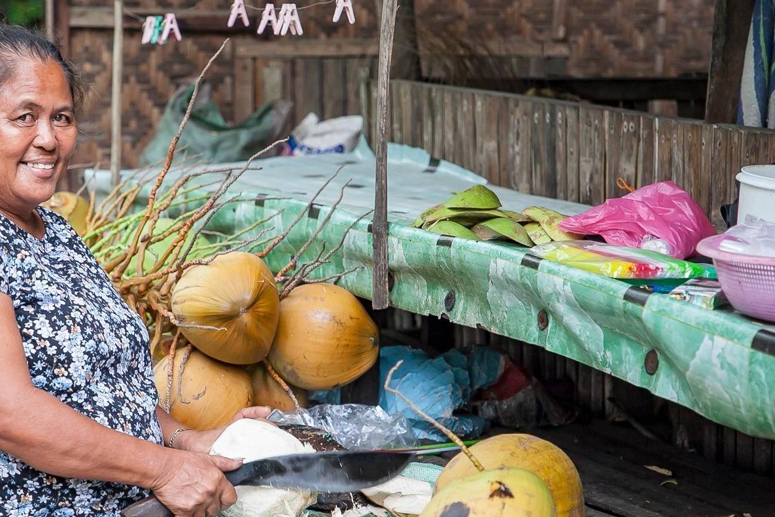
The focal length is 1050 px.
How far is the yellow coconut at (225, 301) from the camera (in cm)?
280.5
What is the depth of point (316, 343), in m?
2.949
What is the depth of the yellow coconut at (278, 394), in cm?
302.3
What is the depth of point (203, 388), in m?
2.854
